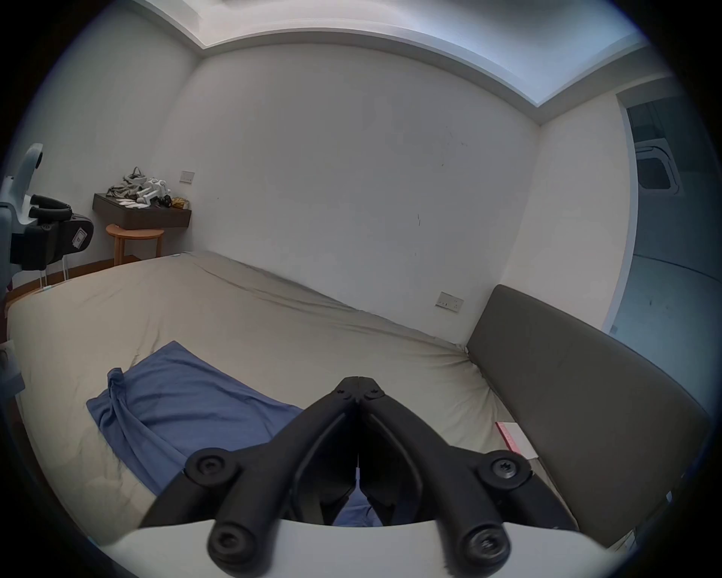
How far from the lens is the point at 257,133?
1.108m

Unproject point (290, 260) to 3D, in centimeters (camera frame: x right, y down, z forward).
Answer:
(-45.2, -18.2, 131.2)

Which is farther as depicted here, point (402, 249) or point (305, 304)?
point (402, 249)

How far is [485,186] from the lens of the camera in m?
1.128

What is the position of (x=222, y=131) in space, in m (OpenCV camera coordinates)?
(-1.060, -1.206, 1.097)

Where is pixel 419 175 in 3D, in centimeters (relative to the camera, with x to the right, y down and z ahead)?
(35.3, -69.0, 114.7)

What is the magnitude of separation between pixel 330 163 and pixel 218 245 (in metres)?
0.975

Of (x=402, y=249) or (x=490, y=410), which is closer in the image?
(x=490, y=410)

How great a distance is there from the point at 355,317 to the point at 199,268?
955 mm

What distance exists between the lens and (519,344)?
33.04 inches

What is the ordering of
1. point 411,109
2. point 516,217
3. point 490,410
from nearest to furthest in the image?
point 490,410, point 411,109, point 516,217

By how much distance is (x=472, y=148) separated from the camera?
3.514ft

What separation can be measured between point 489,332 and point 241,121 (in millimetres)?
2233

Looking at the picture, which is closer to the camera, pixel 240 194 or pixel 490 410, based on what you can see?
pixel 490 410

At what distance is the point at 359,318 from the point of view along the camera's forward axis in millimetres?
1226

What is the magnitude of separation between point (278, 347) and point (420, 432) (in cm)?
72.7

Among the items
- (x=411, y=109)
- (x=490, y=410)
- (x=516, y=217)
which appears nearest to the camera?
(x=490, y=410)

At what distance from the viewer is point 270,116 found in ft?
3.522

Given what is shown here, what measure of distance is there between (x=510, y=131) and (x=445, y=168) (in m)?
0.691

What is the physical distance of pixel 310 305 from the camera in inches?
44.60

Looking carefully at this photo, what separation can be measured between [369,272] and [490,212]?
89.7cm

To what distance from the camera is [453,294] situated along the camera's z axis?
1306mm

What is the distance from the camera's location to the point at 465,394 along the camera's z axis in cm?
79.6
